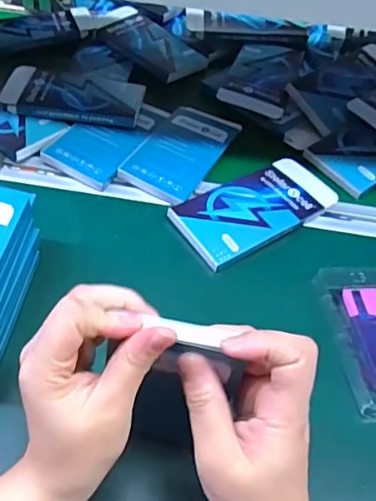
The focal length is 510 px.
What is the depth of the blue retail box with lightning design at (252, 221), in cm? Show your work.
Edge pixels: (186, 242), (313, 174)
Actual size ~ 14.2 cm
Size in pixels = sqrt((313 - 186)**2 + (242 - 174)**2) = 144 px
Depth = focal length * actual size / size in pixels = 510 * 14.2 / 144 = 50.3 cm
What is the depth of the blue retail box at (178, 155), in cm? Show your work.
Edge pixels: (209, 114), (148, 193)
Actual size ~ 10.9 cm
Size in pixels = sqrt((209 - 148)**2 + (193 - 114)**2) = 100 px
Depth = focal length * actual size / size in pixels = 510 * 10.9 / 100 = 55.6 cm
